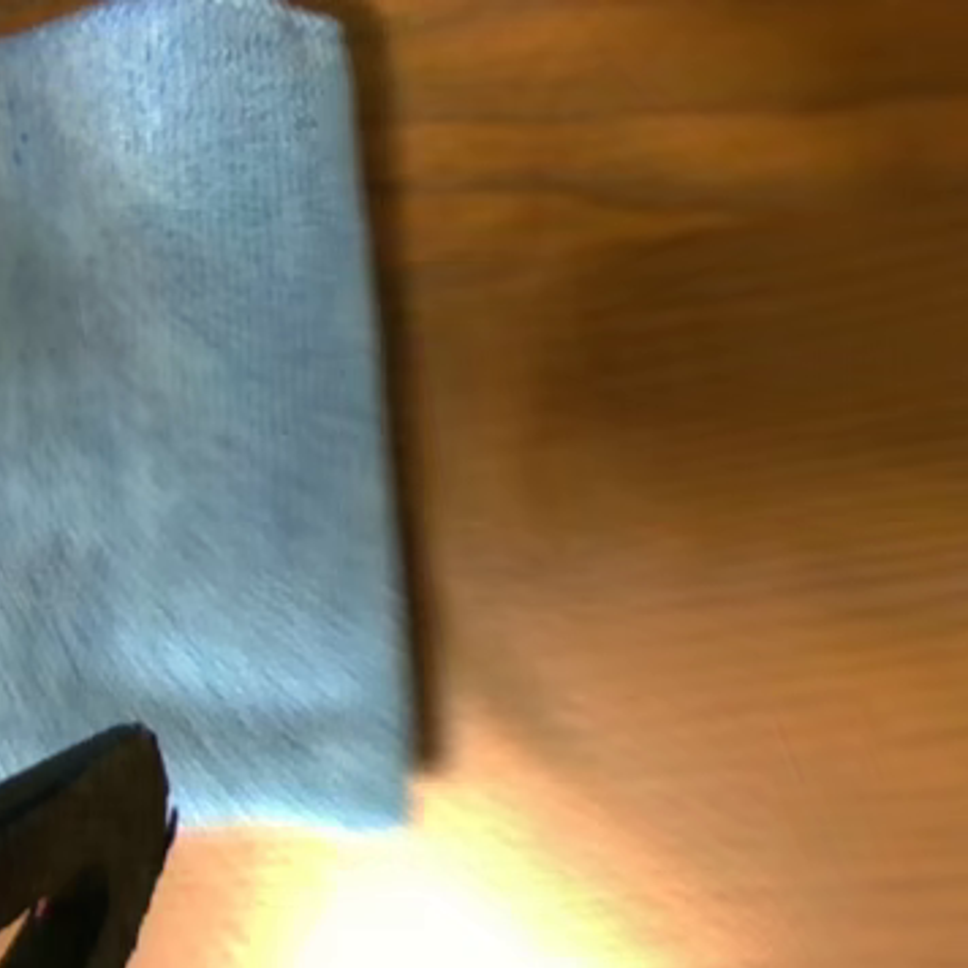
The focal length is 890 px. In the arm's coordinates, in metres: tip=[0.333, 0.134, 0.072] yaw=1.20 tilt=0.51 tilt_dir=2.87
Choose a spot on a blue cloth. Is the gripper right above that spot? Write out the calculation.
Blue cloth: pixel (63, 534)
Spot straight below the gripper: (614, 691)
Error right in the image ≈ -0.104 m
Error up in the image ≈ 0.029 m
Image right, in the arm's axes = (cos(yaw), sin(yaw)) = (cos(1.20), sin(1.20)) = (0.362, 0.932)
Image up, in the arm's axes = (-sin(yaw), cos(yaw)) = (-0.932, 0.362)
Move = error right × image right + error up × image up = -0.104 × (0.362, 0.932) + 0.029 × (-0.932, 0.362) = (-0.065, -0.086) m
Target = tip + move = (0.333, 0.134) + (-0.065, -0.086) = (0.268, 0.048) m
Length of the move = √((-0.065)² + (-0.086)²) = 0.108 m
Lined up (within 0.02 m)? 0.108 ≥ 0.02, so no
